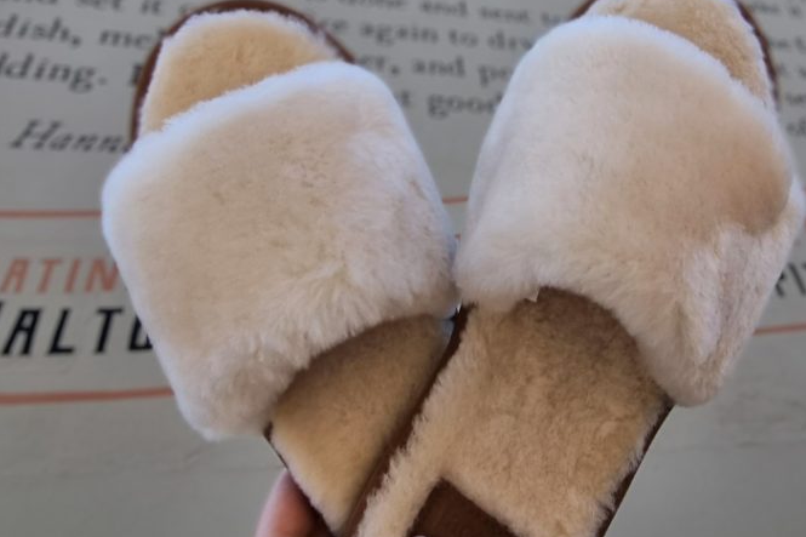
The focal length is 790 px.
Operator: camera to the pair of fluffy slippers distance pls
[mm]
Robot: 246
